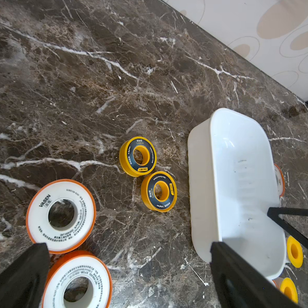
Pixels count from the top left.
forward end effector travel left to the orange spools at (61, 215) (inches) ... 3.8
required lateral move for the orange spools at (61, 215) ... left
